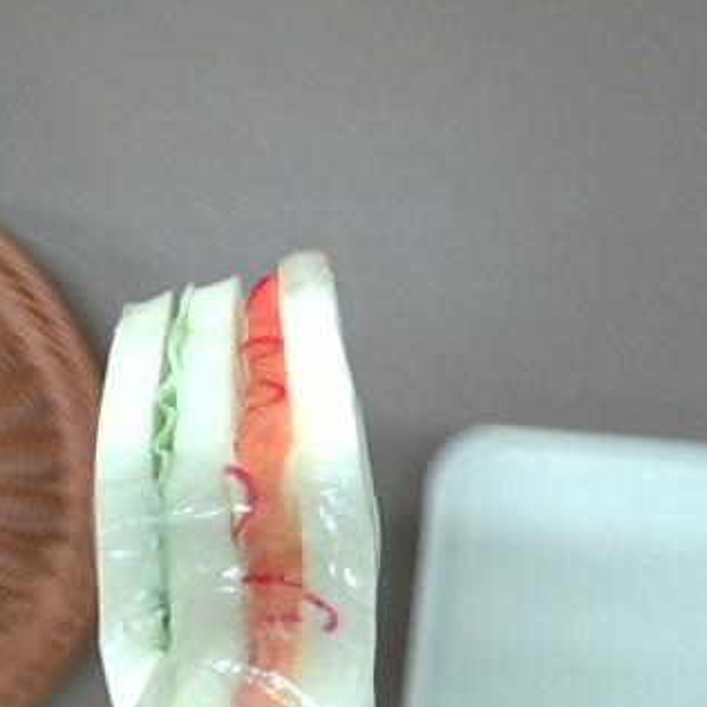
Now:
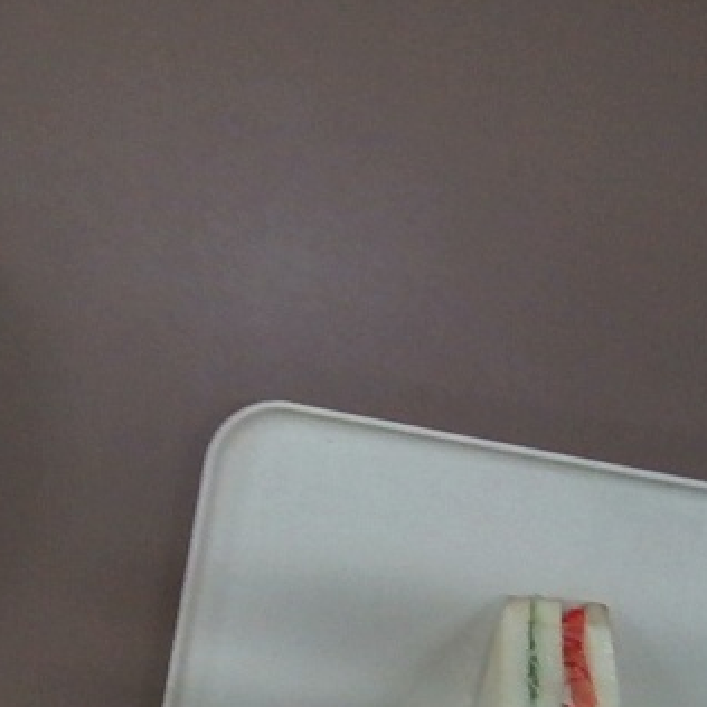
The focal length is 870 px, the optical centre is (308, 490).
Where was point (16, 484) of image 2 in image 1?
hidden
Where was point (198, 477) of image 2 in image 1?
[416, 506]
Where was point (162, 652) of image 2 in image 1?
[393, 670]
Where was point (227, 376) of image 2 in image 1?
[437, 409]
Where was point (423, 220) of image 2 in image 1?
[615, 246]
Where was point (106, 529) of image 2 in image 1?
hidden
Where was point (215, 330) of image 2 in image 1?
[424, 366]
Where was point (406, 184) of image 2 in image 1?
[596, 213]
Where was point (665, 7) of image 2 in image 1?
out of view
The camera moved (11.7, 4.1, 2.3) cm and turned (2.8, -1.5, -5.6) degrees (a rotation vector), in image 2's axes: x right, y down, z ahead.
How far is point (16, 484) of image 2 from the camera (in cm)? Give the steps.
Same point in image 1: hidden, so can't triangulate
Depth ≈ 42.2 cm
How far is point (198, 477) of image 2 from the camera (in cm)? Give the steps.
Same point in image 1: (416, 506)
Lens distortion: small
With the camera's turn undone = (416, 506) rotated by (-2.8, 1.5, 5.6) degrees = (435, 560)
Parallax in x = 435 - 198 = 237 px
Pixels from centre = 435 - 308 = 127 px
Depth = (focal length × move right - pixels from centre × move ahead) / parallax = (870 × 11.7 - 127 × 2.3) / 237 = (10179 - 292.1) / 237 = 9886.9 / 237 = 41.7 cm
